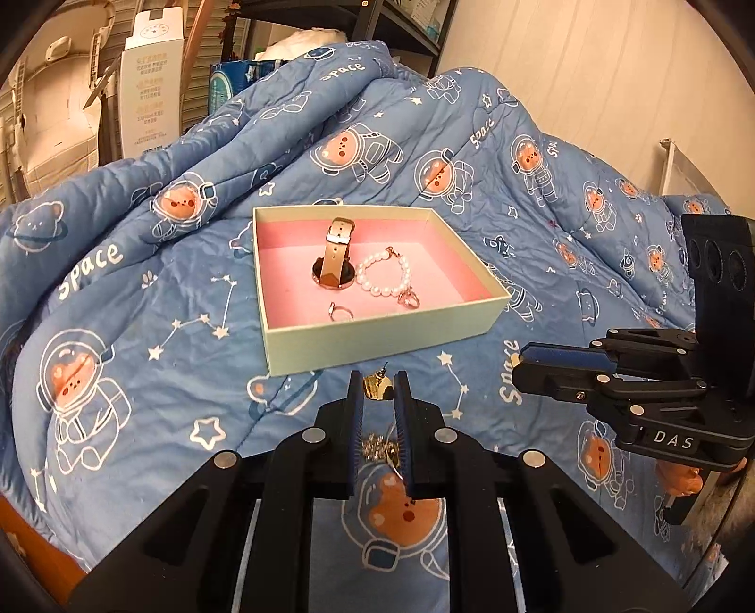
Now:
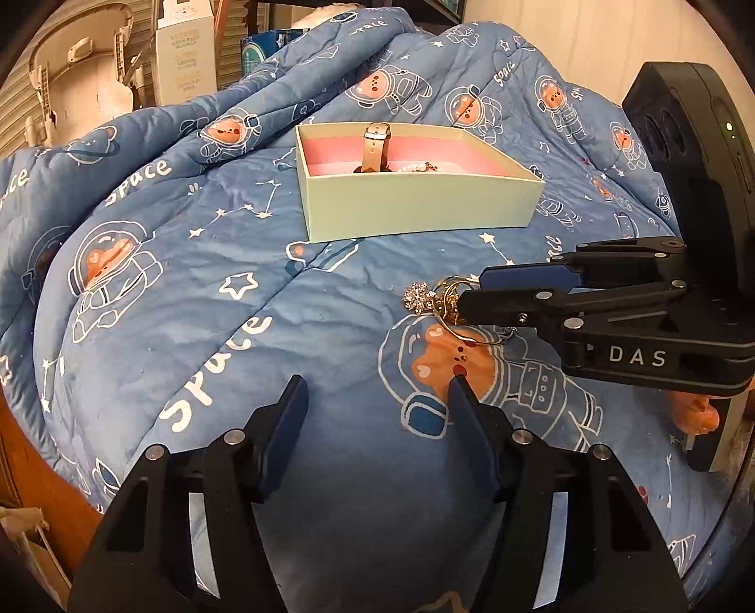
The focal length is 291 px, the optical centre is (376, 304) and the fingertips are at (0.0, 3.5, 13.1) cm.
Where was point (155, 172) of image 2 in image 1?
[106, 260]
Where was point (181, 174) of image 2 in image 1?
[134, 260]
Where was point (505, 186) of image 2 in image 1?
[468, 308]
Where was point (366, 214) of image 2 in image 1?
[325, 354]
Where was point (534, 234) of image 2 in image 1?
[493, 341]
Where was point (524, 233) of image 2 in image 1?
[484, 342]
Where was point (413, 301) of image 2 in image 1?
[369, 453]
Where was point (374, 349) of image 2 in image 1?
[337, 503]
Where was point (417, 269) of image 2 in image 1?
[375, 412]
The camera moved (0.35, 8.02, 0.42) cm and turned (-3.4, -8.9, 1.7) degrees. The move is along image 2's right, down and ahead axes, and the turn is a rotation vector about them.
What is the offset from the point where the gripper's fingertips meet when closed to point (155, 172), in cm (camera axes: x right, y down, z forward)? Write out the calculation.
Same point in image 1: (106, 260)
Lens distortion: too large to triangulate
Estimated depth: about 19.0 cm
Right of the camera: about -20.5 cm
Down from the camera: about -12.2 cm
From the fingertips = (right, down, depth) - fingertips = (-20.5, -12.2, 19.0) - (0.0, 3.5, 13.1) = (-20.5, -15.7, 5.9) cm
If I closed now, would that point be between the fingertips? no
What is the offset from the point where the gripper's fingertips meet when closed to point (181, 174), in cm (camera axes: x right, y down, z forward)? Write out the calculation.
Same point in image 1: (134, 260)
Lens distortion: too large to triangulate
Estimated depth: about 21.2 cm
Right of the camera: about -18.7 cm
Down from the camera: about -12.5 cm
From the fingertips = (right, down, depth) - fingertips = (-18.7, -12.5, 21.2) - (0.0, 3.5, 13.1) = (-18.7, -16.0, 8.1) cm
If I closed now, would that point be between the fingertips? no
